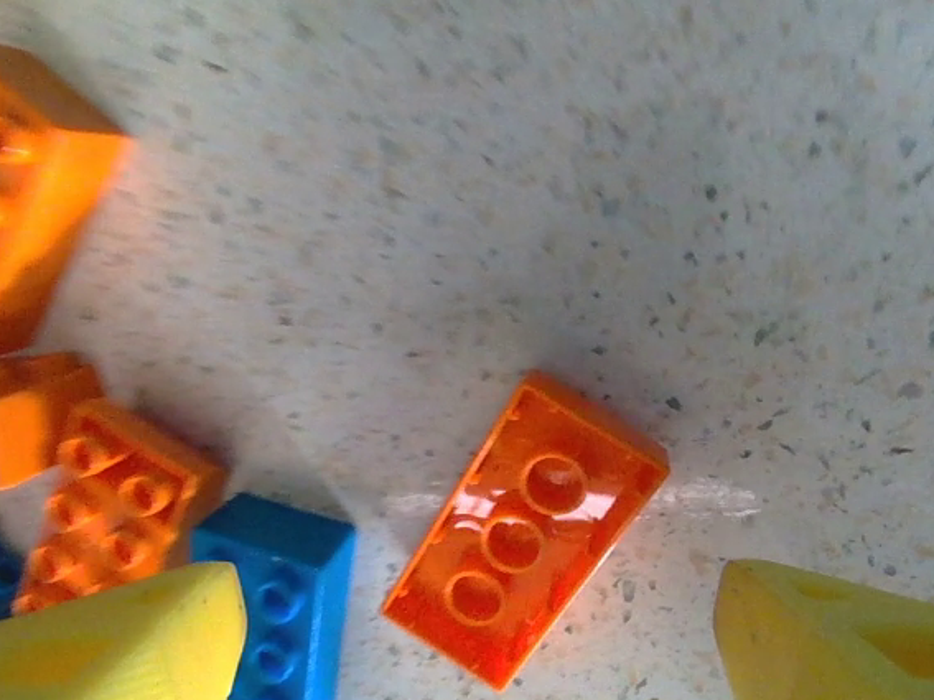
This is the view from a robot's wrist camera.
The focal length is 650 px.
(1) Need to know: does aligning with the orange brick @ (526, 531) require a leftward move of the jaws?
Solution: Nope
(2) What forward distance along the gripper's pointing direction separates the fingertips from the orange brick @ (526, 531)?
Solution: 0.034 meters
